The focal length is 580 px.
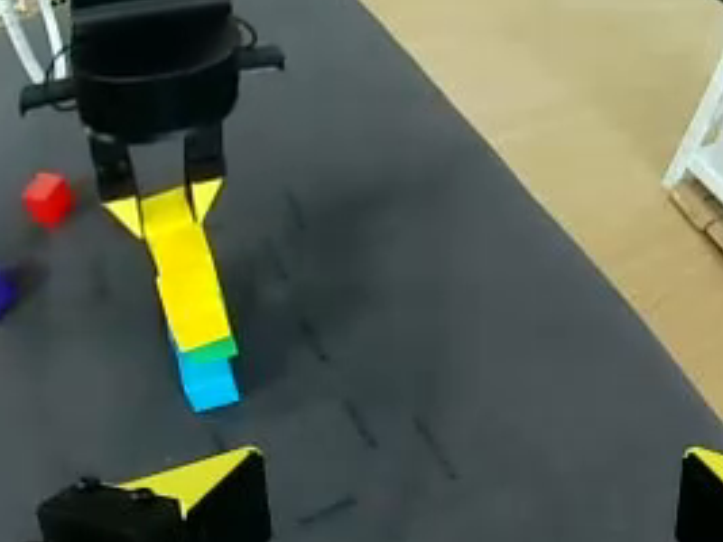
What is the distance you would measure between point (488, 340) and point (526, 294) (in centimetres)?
5.1

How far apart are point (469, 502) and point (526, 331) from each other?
12.9cm

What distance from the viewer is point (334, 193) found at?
1.516 feet

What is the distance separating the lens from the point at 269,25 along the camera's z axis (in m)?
0.639

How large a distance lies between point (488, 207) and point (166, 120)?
30.5cm

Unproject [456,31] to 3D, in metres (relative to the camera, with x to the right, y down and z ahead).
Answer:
(0.324, -0.897, 1.992)

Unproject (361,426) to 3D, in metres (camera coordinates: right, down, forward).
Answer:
(-0.002, 0.094, 0.338)

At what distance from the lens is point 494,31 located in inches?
79.00

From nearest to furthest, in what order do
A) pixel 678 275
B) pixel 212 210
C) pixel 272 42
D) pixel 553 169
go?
pixel 212 210 < pixel 272 42 < pixel 678 275 < pixel 553 169

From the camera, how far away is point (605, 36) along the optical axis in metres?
2.049

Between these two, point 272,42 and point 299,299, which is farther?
point 272,42

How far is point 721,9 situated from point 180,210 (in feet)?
10.481

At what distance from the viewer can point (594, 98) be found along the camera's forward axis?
1.772m

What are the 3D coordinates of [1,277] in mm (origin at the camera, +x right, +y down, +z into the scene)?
(-278, 7, 374)

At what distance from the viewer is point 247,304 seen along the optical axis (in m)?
0.395

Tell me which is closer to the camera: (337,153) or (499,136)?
(337,153)

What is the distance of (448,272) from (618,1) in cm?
251.4

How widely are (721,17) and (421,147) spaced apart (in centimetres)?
282.8

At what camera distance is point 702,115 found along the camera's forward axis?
1318 millimetres

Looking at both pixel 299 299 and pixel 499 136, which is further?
pixel 499 136

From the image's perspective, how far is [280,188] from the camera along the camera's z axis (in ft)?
1.528

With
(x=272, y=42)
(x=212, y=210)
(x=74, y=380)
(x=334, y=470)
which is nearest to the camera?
(x=334, y=470)

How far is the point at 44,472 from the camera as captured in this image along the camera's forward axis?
12.25 inches
